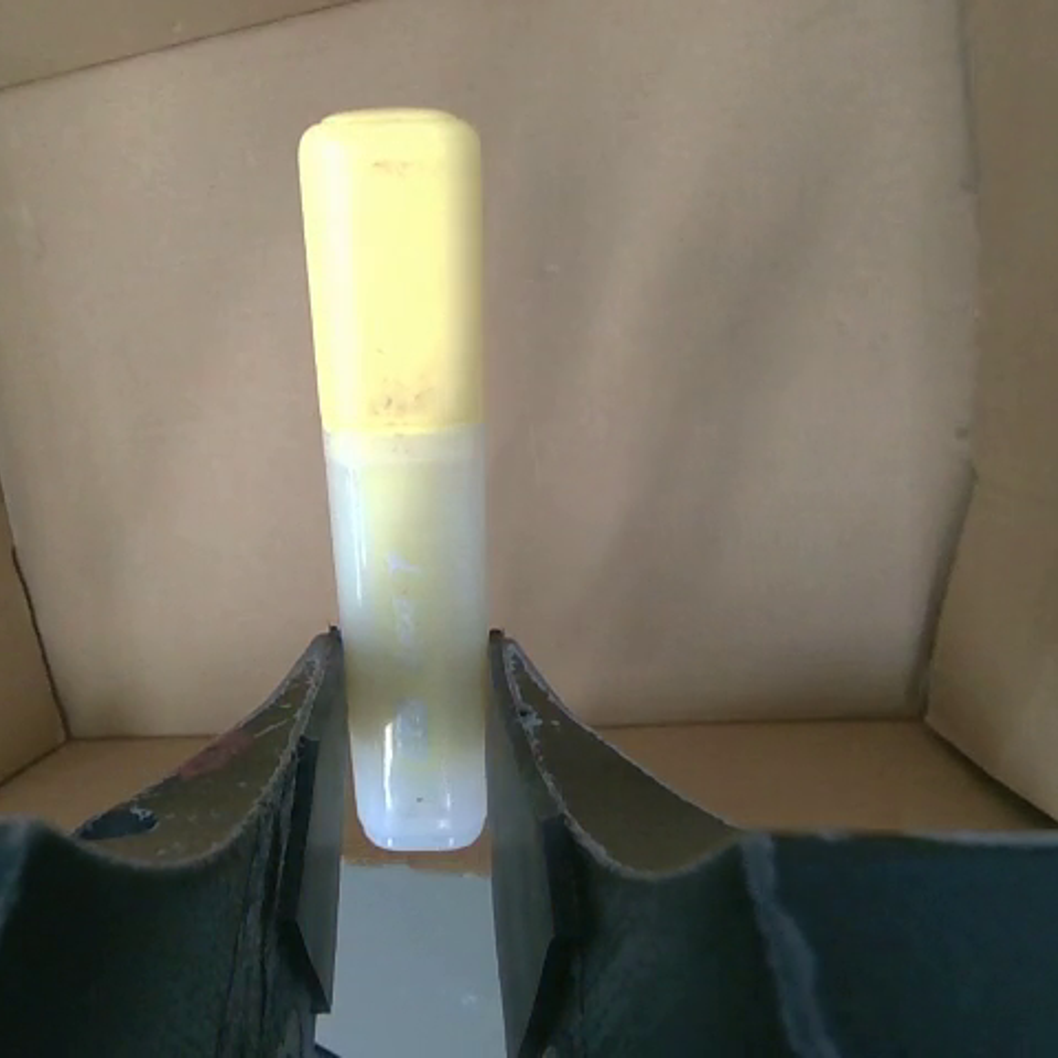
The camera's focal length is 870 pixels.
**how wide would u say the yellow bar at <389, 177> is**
2.3 cm.

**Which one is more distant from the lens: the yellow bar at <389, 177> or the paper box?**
The paper box.

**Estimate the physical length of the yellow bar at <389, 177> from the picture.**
4.0 cm.

